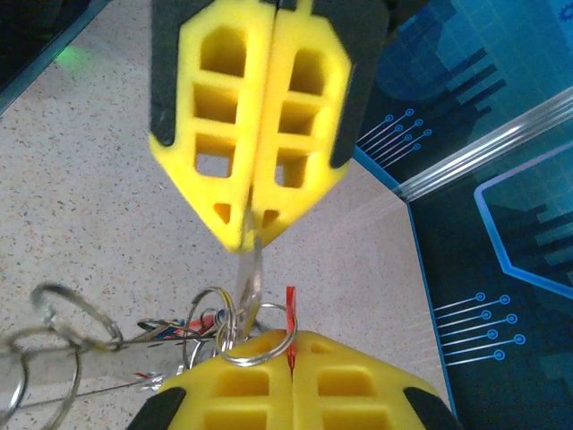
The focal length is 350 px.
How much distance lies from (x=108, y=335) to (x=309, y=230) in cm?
31.2

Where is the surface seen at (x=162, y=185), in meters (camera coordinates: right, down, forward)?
(-0.131, -0.034, 0.367)

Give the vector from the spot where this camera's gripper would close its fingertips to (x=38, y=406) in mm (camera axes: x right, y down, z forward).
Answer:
(-159, 84, 127)

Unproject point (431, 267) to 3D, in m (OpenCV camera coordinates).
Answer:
(0.320, 0.109, 0.780)

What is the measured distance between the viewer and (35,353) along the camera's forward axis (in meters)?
0.231

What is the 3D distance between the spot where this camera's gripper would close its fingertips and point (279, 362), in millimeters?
20

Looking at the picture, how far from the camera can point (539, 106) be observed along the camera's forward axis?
2.360ft

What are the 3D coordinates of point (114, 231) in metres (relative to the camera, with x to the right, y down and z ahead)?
(-0.153, 0.011, 0.307)

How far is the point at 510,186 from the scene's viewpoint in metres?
0.732

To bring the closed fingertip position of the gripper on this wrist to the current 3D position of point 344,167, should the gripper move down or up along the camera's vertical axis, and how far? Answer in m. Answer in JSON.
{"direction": "up", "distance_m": 0.048}

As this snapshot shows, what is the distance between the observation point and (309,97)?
0.084 m

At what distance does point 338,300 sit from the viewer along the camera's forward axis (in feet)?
1.621

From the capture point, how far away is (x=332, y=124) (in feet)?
0.289

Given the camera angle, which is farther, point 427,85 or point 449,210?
point 449,210

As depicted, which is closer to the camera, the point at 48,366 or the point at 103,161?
the point at 48,366

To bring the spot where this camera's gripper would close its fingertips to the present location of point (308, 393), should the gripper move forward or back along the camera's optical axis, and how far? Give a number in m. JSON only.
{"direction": "back", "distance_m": 0.031}

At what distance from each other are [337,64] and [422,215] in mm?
849

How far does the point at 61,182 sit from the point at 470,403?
0.688m

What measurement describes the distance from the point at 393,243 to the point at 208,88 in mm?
674

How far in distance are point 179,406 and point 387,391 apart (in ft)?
0.118

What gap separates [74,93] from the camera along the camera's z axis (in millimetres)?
341

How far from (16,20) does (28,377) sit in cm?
29.7

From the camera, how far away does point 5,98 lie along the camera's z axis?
292mm

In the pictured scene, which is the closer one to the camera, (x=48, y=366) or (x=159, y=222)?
(x=48, y=366)

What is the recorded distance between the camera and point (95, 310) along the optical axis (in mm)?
262

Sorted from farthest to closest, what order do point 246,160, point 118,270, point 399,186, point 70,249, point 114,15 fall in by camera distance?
point 399,186
point 114,15
point 118,270
point 70,249
point 246,160

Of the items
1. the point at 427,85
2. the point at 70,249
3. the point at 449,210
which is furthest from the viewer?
the point at 449,210
